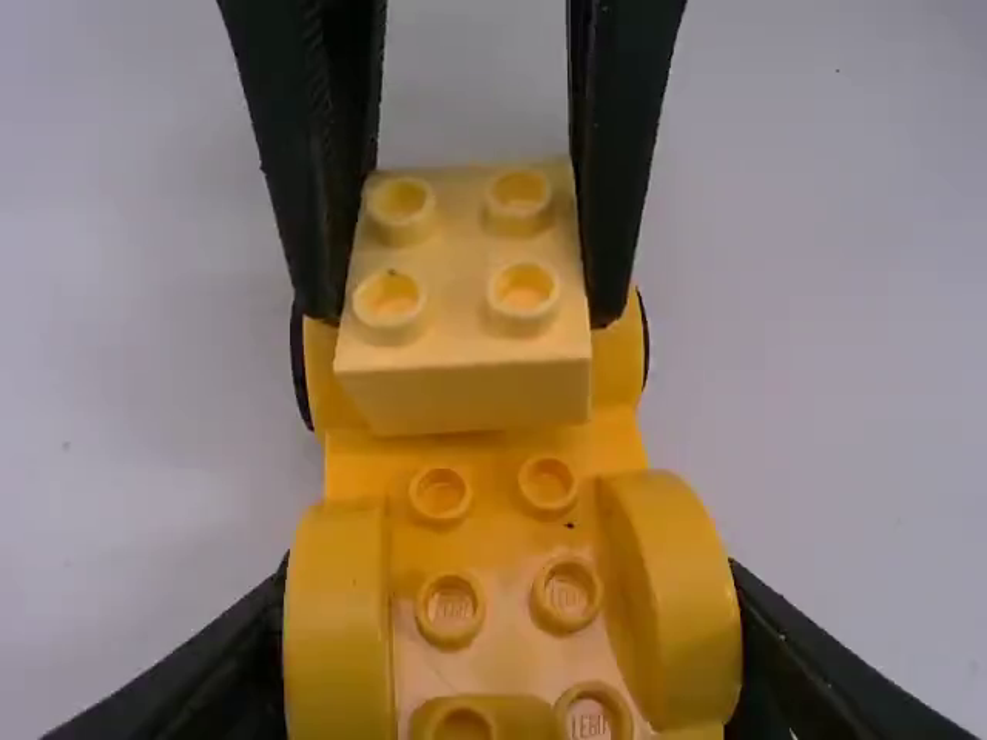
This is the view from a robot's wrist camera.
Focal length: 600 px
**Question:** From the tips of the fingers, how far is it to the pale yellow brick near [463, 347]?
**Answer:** 42 millimetres

